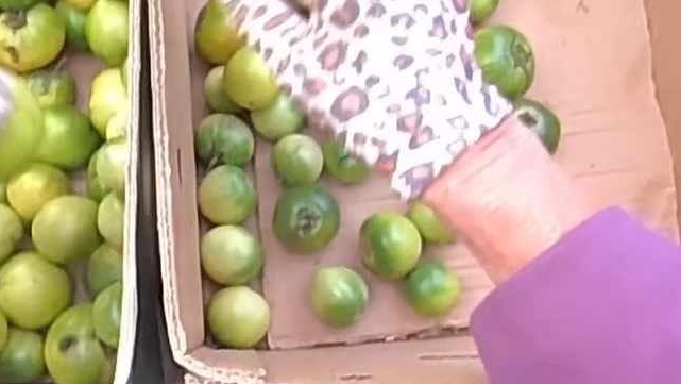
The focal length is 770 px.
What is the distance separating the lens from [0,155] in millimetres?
319

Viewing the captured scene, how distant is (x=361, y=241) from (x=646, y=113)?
9.17 inches

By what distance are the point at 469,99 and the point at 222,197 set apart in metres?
0.233

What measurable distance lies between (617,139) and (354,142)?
12.91 inches

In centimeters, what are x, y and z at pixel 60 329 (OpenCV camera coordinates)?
(-16.7, 8.1, 45.0)

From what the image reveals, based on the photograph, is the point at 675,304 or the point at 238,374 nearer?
the point at 675,304

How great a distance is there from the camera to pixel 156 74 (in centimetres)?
32.1

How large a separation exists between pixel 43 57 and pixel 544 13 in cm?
35.5

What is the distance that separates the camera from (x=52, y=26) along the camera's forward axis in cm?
48.2

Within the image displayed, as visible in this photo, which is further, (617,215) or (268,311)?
(268,311)

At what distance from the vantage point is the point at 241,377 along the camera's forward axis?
30.4 centimetres

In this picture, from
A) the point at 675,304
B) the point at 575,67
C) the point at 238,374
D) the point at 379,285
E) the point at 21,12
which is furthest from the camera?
the point at 575,67

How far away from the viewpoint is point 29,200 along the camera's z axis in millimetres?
472

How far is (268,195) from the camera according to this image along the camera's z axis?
0.519 meters

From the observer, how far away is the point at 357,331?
1.676 feet

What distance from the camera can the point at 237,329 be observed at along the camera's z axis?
0.481 meters

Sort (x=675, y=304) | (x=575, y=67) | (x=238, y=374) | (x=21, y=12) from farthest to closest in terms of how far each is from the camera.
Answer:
(x=575, y=67), (x=21, y=12), (x=238, y=374), (x=675, y=304)

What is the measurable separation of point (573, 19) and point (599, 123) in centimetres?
8.1

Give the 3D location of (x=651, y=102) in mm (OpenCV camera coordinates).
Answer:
(225, -64, 572)

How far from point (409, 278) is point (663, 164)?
7.95 inches

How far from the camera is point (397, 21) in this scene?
0.279 m

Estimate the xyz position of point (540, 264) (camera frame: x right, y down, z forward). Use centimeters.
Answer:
(7.2, 2.6, 28.3)
